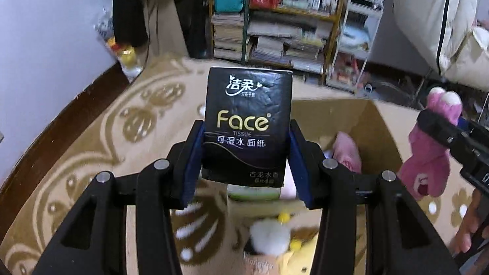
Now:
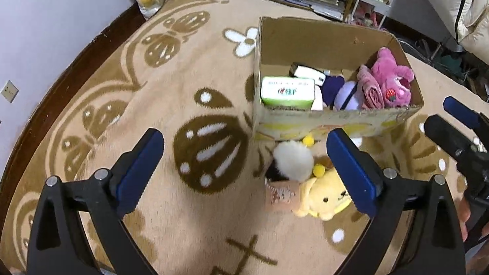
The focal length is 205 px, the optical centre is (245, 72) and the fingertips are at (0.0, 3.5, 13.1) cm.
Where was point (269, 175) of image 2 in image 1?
[247, 249]
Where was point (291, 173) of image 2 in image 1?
[267, 249]
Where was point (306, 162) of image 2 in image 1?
[282, 238]
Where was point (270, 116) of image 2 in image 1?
[240, 206]
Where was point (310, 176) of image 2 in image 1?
[287, 250]
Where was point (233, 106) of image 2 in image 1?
[209, 186]
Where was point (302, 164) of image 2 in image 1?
[278, 240]
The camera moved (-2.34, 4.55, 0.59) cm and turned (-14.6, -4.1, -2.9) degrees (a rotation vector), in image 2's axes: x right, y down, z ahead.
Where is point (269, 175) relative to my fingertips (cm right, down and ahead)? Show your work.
Match in image 1: (247, 249)
Lens distortion: too large to triangulate
Estimated depth: about 24.6 cm
Right of the camera: about 3.2 cm
Down from the camera: about 13.6 cm
From the fingertips = (right, down, depth) - fingertips = (3.2, 13.6, 24.6) - (0.0, 3.5, 13.1) = (3.2, 10.1, 11.5) cm
Between the fingers? no
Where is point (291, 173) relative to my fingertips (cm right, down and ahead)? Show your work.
Match in image 1: (267, 249)
Lens distortion: too large to triangulate
Estimated depth: about 22.4 cm
Right of the camera: about 5.7 cm
Down from the camera: about 12.4 cm
From the fingertips = (right, down, depth) - fingertips = (5.7, 12.4, 22.4) - (0.0, 3.5, 13.1) = (5.7, 8.9, 9.3) cm
Between the fingers? no
